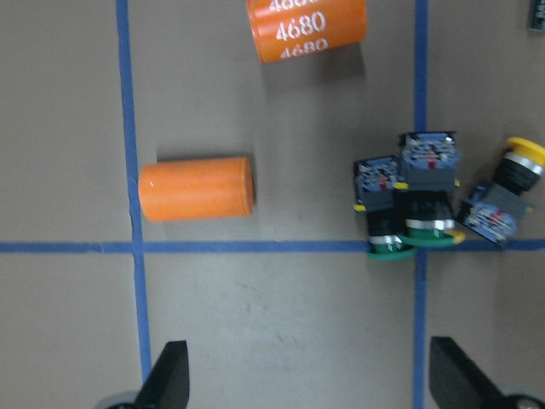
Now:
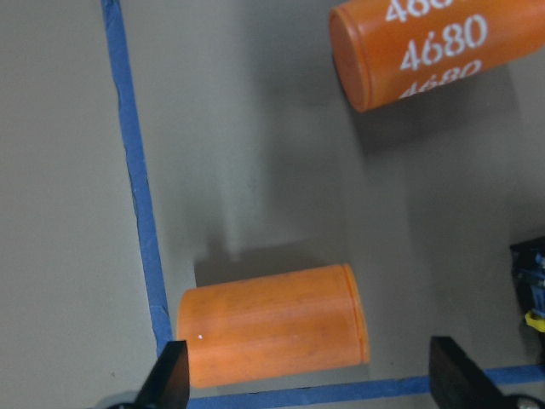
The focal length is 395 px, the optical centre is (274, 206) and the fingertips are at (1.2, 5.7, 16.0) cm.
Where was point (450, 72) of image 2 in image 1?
[308, 44]
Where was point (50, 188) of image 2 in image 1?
[70, 95]
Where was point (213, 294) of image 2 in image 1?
[162, 165]
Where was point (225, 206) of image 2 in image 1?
[179, 117]
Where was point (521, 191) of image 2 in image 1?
[362, 128]
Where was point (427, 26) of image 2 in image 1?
[290, 15]
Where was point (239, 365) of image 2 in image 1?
[173, 206]
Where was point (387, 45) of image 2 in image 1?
[269, 24]
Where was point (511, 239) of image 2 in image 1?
[353, 157]
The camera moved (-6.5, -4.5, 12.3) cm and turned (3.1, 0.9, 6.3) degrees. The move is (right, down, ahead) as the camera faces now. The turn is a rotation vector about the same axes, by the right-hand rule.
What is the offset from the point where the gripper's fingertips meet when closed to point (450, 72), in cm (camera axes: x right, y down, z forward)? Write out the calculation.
In image 1: (308, 44)
Lens distortion: small
Corrected for the turn = (308, 44) rotated by (-3.1, -0.9, -6.3) degrees = (285, 66)
Shift in x = 285 - 450 = -165 px
Pixels from centre = 285 - 274 = 11 px
Depth = (focal length * move right - pixels from centre * move ahead) / shift = (395 * (-6.5) - 11 * 12.3) / (-165) = (-2567.5 - 135.3) / (-165) = -2702.8 / (-165) = 16.4 cm
Right of the camera = (x - centre x) * depth / focal length = (450 - 274) * 16.4 / 395 = 7.3 cm
Down from the camera = (y - centre y) * depth / focal length = (72 - 206) * 16.4 / 395 = -5.6 cm
Offset = (right, down, depth) - fingertips = (7.3, -5.6, 16.4) - (1.2, 5.7, 16.0) = (6.1, -11.3, 0.4) cm
Between the fingers? no
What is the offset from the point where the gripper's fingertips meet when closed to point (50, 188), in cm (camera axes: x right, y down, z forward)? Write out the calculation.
In image 1: (70, 95)
Lens distortion: small
Corrected for the turn = (70, 95) rotated by (-3.1, -0.9, -6.3) degrees = (55, 140)
Shift in y = 140 - 188 = -48 px
Pixels from centre = 140 - 206 = -66 px
Depth = (focal length * move down - pixels from centre * move ahead) / shift = (395 * (-4.5) - (-66) * 12.3) / (-48) = (-1777.5 - (-811.8)) / (-48) = -965.7 / (-48) = 20.1 cm
Right of the camera = (x - centre x) * depth / focal length = (50 - 274) * 20.1 / 395 = -11.4 cm
Down from the camera = (y - centre y) * depth / focal length = (188 - 206) * 20.1 / 395 = -0.9 cm
Offset = (right, down, depth) - fingertips = (-11.4, -0.9, 20.1) - (1.2, 5.7, 16.0) = (-12.6, -6.6, 4.1) cm
Between the fingers? no
